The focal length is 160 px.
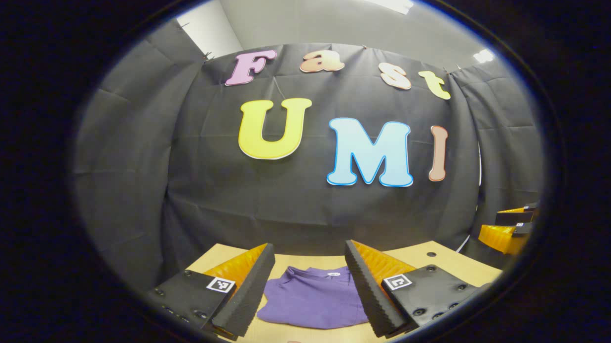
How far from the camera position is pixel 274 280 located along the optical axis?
0.407 meters

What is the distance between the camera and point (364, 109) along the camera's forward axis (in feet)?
2.144

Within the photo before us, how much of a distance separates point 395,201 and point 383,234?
184mm

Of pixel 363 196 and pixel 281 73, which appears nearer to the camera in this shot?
pixel 363 196

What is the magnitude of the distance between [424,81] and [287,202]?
117.1 cm

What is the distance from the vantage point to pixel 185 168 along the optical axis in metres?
0.690

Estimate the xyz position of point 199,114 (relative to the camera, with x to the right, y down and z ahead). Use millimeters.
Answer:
(-643, -396, 739)

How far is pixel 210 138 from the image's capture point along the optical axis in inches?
27.55

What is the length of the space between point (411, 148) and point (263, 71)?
950 millimetres

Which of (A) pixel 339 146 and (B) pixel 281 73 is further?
(B) pixel 281 73

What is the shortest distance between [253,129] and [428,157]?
0.880 m

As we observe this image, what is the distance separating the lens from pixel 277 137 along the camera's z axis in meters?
0.706

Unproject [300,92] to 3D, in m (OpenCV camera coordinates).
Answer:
(-0.028, -0.455, 0.713)

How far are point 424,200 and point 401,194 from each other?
6.25 inches

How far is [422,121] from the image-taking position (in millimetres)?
625

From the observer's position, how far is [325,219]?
2.060 ft

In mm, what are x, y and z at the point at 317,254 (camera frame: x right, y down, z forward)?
(54, 428, 628)

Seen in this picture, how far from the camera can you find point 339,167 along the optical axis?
24.80 inches

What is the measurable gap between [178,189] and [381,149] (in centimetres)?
107.9

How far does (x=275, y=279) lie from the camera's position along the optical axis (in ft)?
1.363
